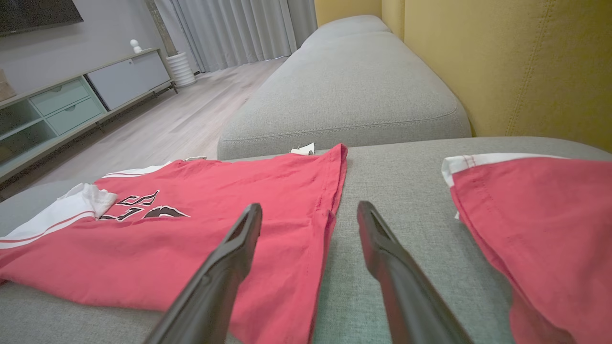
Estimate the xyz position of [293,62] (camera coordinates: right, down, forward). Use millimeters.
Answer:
(-50, -511, 930)

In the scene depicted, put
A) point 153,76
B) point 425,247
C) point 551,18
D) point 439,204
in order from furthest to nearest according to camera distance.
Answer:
point 153,76 → point 551,18 → point 439,204 → point 425,247

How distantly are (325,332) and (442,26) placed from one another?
76.9 cm

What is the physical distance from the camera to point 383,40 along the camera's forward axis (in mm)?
942

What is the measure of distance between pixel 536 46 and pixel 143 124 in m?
2.457

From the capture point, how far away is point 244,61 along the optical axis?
338.7 centimetres

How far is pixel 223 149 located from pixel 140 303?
41.1 centimetres

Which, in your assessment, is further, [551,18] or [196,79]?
[196,79]

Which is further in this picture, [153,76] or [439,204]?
[153,76]

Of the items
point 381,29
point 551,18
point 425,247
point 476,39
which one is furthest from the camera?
point 381,29

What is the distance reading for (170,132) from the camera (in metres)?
1.699

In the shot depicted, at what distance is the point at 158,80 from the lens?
8.088 feet

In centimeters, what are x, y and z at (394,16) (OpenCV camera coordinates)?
(48.9, -97.3, 128.0)

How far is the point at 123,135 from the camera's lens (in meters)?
1.875

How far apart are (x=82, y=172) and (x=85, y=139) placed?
0.827 m

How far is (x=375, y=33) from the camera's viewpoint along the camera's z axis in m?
1.110

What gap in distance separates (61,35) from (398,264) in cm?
306.4

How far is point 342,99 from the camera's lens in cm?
50.2

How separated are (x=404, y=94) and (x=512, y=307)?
44.6 cm

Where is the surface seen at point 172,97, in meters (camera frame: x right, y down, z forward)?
(-1.497, -1.047, 2.612)

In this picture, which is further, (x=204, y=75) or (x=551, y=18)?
(x=204, y=75)

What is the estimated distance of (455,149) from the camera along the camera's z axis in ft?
0.917

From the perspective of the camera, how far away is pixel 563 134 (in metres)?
0.349
